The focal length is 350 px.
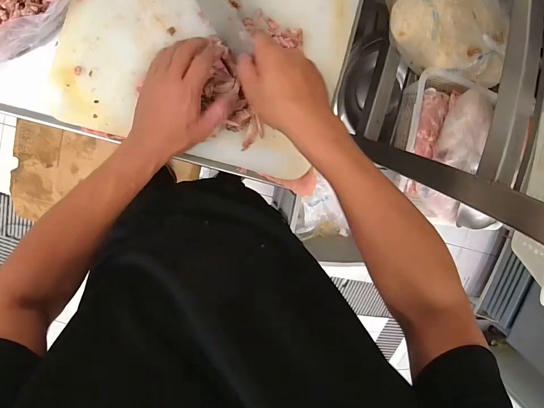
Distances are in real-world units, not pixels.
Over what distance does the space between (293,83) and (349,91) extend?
69.0 cm

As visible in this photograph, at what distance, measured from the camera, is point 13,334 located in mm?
205

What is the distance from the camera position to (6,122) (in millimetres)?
1096

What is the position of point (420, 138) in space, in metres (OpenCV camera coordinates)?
(0.289, -0.119, 0.614)

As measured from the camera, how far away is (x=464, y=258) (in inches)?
75.48

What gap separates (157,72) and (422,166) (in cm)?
40.6

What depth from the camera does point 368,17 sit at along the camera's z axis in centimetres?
100.6

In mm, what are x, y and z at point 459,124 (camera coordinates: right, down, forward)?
(355, -138, 566)

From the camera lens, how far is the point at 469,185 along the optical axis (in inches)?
15.67

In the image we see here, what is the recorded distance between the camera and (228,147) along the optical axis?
0.477 m

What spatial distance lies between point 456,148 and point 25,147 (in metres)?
1.480

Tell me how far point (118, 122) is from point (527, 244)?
0.571 meters

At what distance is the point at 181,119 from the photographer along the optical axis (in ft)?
1.200

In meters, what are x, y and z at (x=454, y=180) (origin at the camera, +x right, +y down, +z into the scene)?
(0.254, -0.027, 0.431)

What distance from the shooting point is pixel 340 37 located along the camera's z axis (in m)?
0.453

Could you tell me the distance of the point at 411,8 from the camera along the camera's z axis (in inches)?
21.95

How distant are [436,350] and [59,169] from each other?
142.1 cm
